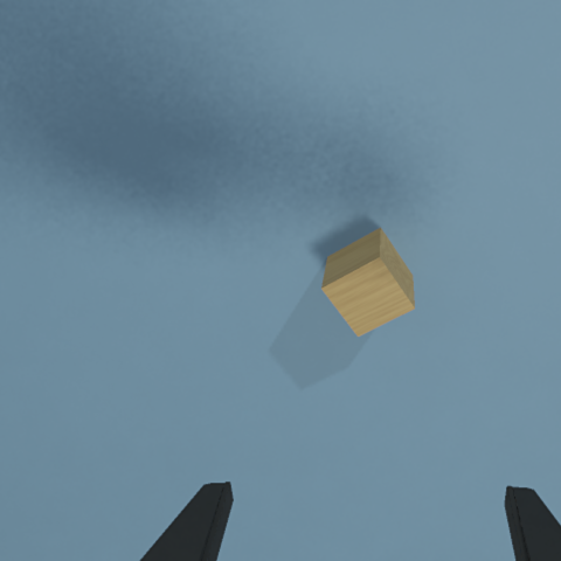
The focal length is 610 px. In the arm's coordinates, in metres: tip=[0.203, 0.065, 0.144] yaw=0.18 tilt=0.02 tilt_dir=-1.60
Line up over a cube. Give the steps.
Cube: at (368, 283)
Where the gripper would land: (376, 298)
Error right in the image ≈ -0.002 m
Error up in the image ≈ 0.006 m
Image right, in the arm's axes = (cos(yaw), sin(yaw)) = (cos(0.18), sin(0.18)) = (0.984, 0.179)
Image up, in the arm's axes = (-sin(yaw), cos(yaw)) = (-0.179, 0.984)
Move = error right * image right + error up * image up = -0.002 * (0.984, 0.179) + 0.006 * (-0.179, 0.984) = (-0.003, 0.006) m
Goal = tip + move = (0.203, 0.065) + (-0.003, 0.006) = (0.200, 0.071) m
Length of the move = sqrt((-0.003)^2 + 0.006^2) = 0.007 m
Lined up already (within 0.02 m)? 0.007 < 0.02, so yes
